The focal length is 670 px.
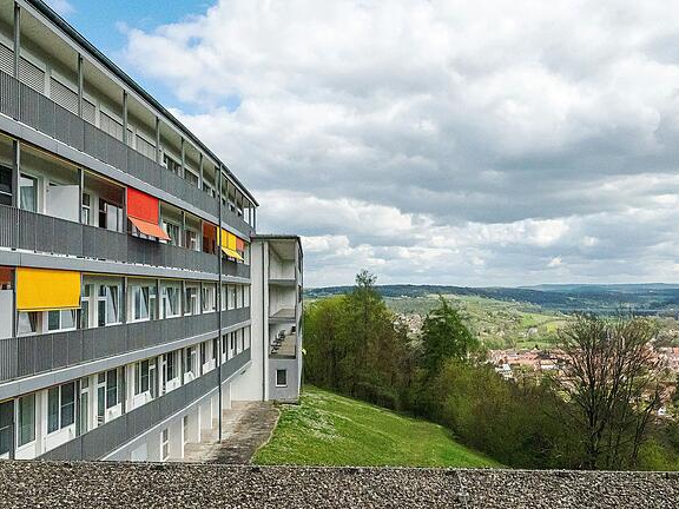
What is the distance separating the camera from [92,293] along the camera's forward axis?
642 inches

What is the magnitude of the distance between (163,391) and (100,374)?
4.47 metres

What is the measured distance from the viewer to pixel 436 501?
10.3 m

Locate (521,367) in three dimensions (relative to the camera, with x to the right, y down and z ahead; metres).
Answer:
(11.40, 7.04, 41.45)

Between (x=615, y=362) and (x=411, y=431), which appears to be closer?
(x=615, y=362)

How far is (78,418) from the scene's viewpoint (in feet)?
46.2

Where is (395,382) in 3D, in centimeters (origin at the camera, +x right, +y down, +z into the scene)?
(422, 961, 4998)

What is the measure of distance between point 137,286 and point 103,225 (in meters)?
2.31

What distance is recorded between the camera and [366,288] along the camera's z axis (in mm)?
52373

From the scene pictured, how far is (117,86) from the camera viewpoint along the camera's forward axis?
53.7ft

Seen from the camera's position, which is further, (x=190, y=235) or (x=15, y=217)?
(x=190, y=235)

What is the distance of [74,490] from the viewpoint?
391 inches

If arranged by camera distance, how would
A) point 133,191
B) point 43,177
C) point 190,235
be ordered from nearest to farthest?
point 43,177, point 133,191, point 190,235

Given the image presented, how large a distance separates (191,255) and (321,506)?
14231 millimetres

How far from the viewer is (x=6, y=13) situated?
11942mm

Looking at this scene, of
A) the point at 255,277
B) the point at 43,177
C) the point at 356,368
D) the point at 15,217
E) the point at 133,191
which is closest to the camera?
the point at 15,217

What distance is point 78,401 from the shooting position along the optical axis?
1433 cm

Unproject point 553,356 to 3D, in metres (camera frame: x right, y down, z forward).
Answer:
(9.59, 4.57, 29.66)

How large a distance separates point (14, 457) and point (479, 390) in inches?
1204

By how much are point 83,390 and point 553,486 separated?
10429 millimetres

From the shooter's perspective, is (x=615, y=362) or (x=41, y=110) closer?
(x=41, y=110)

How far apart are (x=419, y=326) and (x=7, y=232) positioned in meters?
43.8

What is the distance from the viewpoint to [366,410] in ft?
137
